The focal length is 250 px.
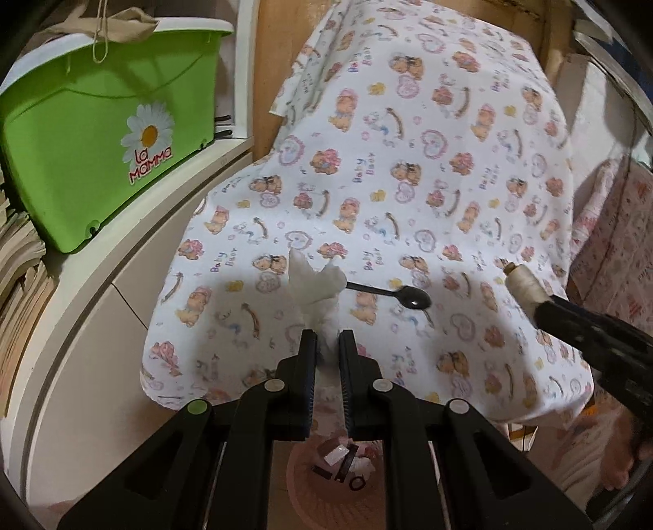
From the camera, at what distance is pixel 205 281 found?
23.8cm

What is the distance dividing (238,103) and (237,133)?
7.1 cm

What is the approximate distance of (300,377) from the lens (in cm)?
8.2

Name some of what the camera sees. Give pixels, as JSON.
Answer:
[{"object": "crumpled tissue", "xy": [316, 285]}]

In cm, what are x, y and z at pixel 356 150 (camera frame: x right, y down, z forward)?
(3.4, -13.4, 25.3)

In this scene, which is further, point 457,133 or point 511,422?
point 457,133

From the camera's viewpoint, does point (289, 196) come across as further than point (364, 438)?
Yes

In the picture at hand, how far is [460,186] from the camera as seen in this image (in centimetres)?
26.7

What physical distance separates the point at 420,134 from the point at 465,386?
0.875 ft

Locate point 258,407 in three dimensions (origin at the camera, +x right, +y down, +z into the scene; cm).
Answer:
(-2.0, 4.1, 6.6)

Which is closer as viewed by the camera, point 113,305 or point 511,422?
point 511,422

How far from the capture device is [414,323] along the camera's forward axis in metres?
0.231

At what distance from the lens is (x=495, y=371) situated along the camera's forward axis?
0.197 meters

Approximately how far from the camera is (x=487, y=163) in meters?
0.242

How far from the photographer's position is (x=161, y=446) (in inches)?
1.78

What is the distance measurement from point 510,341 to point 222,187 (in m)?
0.395

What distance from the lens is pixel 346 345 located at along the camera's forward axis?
0.351ft

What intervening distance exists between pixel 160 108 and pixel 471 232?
0.490 m
